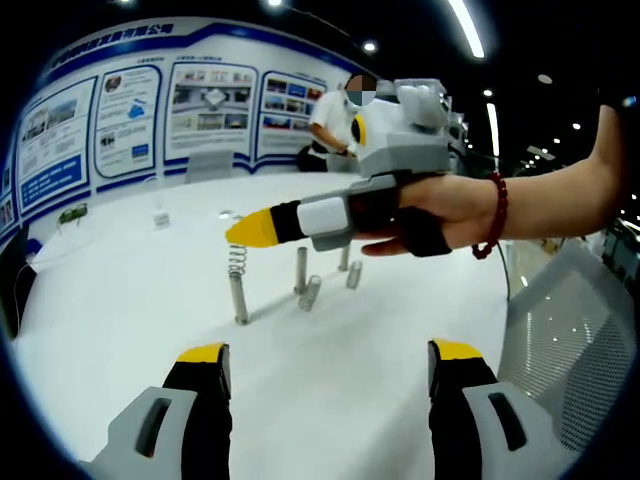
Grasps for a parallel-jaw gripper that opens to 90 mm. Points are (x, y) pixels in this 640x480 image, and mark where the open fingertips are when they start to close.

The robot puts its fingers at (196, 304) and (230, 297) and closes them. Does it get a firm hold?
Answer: No

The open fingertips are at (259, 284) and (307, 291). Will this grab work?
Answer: No

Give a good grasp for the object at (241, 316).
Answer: [[223, 301], [255, 296]]

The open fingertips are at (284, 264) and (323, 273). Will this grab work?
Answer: Yes

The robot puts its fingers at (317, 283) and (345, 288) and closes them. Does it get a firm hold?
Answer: No

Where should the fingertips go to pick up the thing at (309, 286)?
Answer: [[282, 281], [321, 266]]

